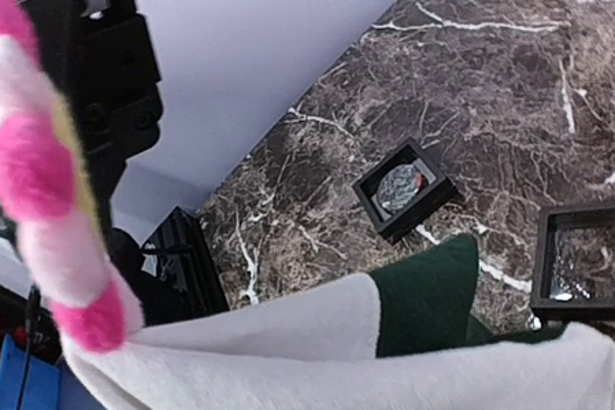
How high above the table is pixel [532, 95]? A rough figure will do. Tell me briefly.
Measured up from the table, pixel [532, 95] is at 0 mm.

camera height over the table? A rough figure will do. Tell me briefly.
The lens's height over the table is 269 mm.

